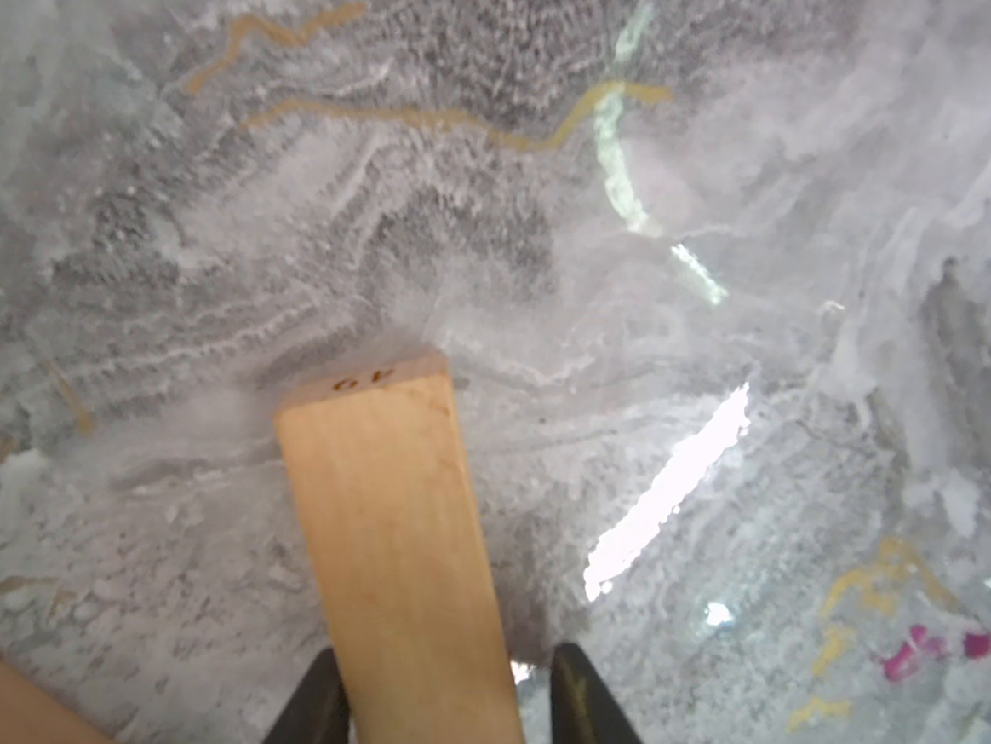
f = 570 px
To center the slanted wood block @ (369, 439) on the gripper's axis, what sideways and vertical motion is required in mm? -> left by 11 mm, up by 43 mm
